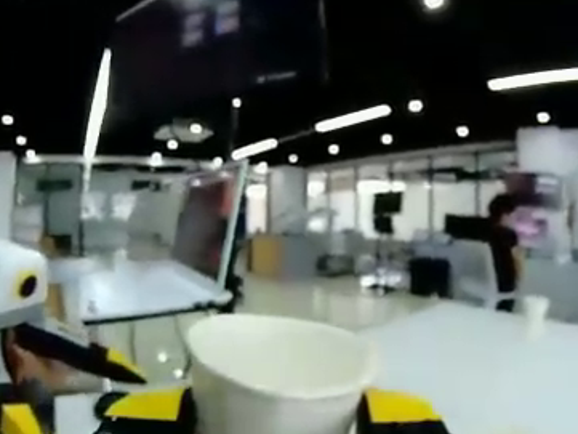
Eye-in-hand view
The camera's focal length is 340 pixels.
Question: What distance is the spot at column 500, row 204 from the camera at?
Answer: Approx. 223.6 centimeters.

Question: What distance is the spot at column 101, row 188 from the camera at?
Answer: Approx. 565.6 centimeters.

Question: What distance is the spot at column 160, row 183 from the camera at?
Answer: Approx. 618.2 centimeters.

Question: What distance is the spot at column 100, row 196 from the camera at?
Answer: Approx. 563.4 centimeters.

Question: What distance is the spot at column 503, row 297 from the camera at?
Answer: Approx. 183.2 centimeters.

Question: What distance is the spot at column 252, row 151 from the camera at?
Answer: Approx. 639.1 centimeters.

